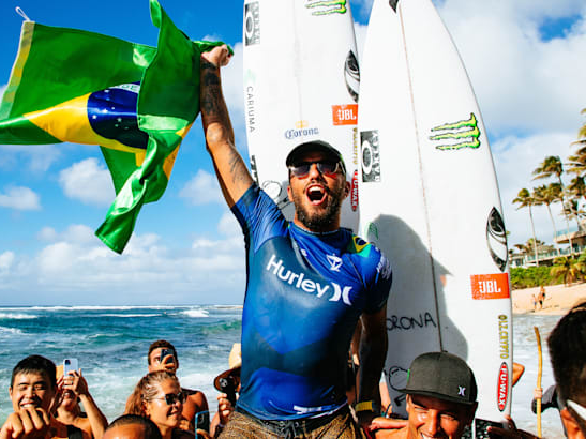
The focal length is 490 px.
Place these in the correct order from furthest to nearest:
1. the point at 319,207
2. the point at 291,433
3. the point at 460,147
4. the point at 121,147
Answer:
the point at 460,147, the point at 121,147, the point at 319,207, the point at 291,433

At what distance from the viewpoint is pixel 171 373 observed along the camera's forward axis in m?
3.86

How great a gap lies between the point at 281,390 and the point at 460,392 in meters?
0.76

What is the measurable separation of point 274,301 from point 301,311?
14 centimetres

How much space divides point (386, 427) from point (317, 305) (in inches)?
29.4

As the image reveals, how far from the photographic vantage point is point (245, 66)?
456cm

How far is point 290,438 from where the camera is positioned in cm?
211

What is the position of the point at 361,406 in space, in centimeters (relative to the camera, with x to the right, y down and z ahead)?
(37, 101, 267)

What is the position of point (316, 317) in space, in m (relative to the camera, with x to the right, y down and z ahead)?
(0.11, 0.45, 2.25)

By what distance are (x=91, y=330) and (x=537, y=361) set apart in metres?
26.8

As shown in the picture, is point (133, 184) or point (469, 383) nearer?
point (469, 383)

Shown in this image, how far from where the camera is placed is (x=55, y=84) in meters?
3.10

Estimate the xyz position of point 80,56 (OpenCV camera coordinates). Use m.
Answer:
(-1.40, -1.08, 3.12)

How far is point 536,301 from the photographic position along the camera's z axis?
31.5m

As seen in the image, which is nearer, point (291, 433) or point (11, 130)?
point (291, 433)

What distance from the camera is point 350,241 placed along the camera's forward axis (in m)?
2.59

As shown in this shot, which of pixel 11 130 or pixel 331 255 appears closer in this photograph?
pixel 331 255

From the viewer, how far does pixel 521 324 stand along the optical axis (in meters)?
22.6

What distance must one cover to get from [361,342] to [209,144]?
1.40m

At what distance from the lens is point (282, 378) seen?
2211 millimetres

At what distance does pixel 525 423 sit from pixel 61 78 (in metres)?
7.50

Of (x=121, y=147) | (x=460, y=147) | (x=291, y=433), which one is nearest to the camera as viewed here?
(x=291, y=433)

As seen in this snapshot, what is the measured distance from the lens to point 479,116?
13.1 feet
